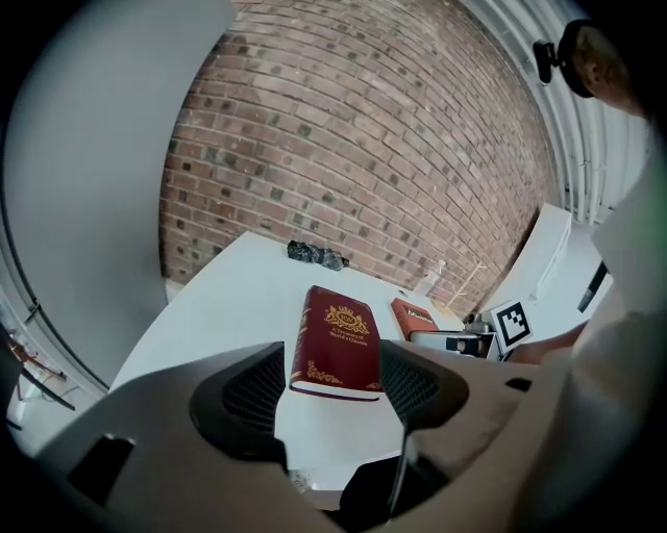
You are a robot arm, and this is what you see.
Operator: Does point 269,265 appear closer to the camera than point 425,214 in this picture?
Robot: Yes.
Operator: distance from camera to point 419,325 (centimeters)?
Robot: 44.0 centimetres.
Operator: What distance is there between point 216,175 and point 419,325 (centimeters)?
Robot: 84.9 centimetres.
